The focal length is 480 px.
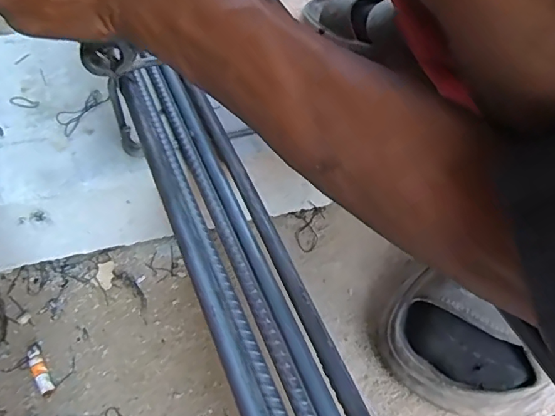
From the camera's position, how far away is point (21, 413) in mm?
304

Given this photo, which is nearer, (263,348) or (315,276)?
(263,348)

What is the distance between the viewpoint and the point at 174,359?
33.2cm

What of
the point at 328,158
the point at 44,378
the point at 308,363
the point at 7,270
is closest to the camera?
the point at 328,158

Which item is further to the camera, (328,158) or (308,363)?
(308,363)

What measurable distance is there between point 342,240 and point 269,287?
155 mm

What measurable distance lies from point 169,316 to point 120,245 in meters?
0.072

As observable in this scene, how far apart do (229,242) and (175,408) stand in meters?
0.120

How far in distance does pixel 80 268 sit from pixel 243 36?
254mm

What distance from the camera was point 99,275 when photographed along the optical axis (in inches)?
14.50

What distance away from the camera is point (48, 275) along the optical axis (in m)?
0.367

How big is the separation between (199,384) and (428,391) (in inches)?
5.84

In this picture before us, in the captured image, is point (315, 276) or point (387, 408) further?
point (315, 276)

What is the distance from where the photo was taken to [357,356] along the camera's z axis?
34.2 cm

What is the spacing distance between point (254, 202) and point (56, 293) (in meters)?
0.174

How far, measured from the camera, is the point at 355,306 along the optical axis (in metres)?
0.365

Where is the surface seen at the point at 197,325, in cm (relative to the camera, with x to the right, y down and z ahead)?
(-5.7, 8.5, 34.9)

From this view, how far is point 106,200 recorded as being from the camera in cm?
33.8

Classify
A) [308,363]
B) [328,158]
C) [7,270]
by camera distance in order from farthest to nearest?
[7,270], [308,363], [328,158]

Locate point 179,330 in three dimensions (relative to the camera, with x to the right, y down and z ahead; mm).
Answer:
(-70, 88, 346)

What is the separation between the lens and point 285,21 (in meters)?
0.189

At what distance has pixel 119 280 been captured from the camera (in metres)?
0.365

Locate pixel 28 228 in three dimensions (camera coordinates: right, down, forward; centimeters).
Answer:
(-17.1, 1.4, 33.3)
